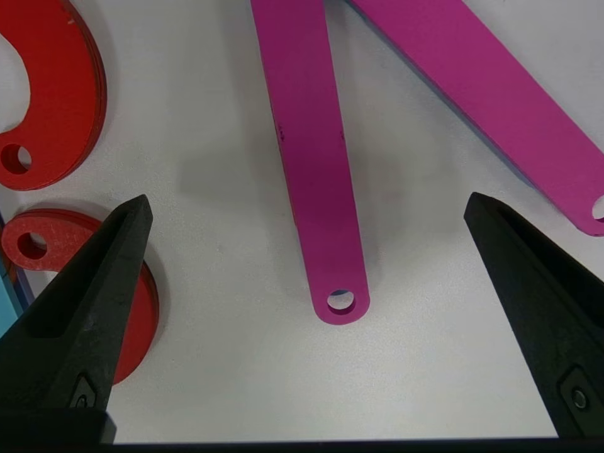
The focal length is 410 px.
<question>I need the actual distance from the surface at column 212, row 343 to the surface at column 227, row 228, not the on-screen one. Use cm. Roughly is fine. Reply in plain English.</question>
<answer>I get 5 cm.</answer>
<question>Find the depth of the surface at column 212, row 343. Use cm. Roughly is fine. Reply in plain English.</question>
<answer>Close to 16 cm.</answer>
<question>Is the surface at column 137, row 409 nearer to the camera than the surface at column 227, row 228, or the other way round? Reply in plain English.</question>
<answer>The surface at column 227, row 228 sits closer.</answer>
